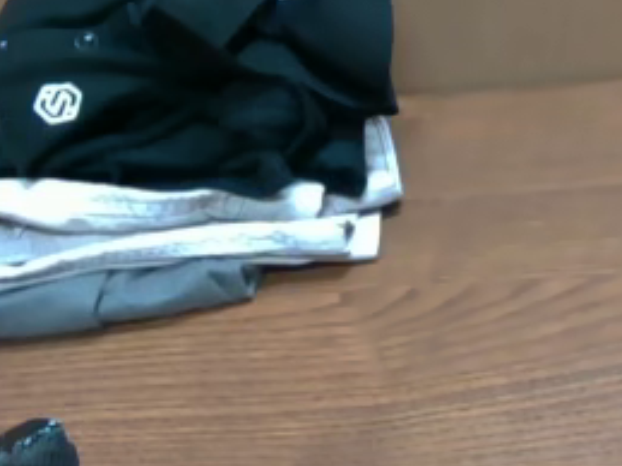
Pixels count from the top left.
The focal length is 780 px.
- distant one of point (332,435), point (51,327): point (51,327)
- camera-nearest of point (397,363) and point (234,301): point (397,363)
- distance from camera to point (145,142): 41.9 cm
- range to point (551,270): 39.5 cm
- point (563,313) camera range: 36.5 cm
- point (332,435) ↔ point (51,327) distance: 16.7 cm
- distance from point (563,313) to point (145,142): 22.8 cm
